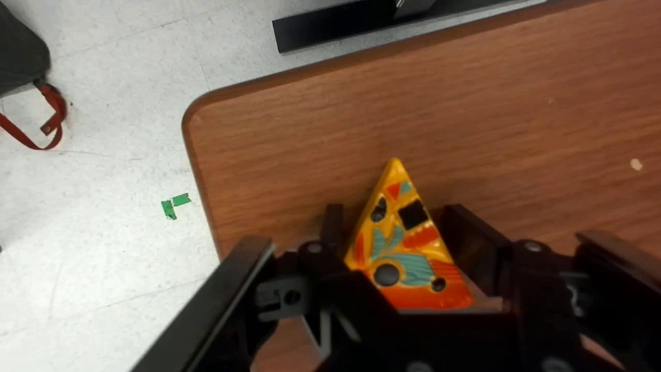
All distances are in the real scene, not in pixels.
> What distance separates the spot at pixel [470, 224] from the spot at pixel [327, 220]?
5.6 cm
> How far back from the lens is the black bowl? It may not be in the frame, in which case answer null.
null
